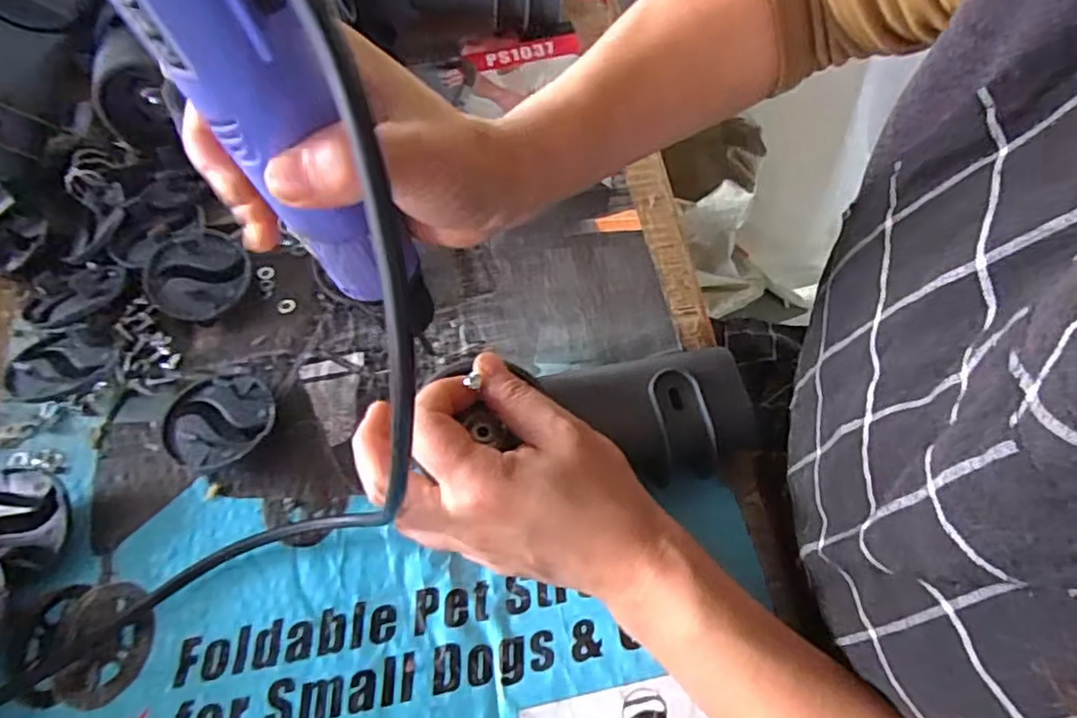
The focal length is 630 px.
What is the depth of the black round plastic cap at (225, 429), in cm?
33.2
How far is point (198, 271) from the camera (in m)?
0.36
